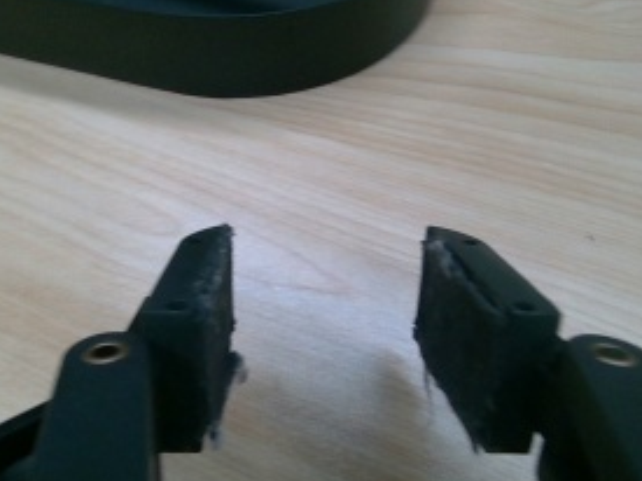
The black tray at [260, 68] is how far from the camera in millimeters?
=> 160 millimetres
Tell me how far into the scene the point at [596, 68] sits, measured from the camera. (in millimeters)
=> 181 millimetres
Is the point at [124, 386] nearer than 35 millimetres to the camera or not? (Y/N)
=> N
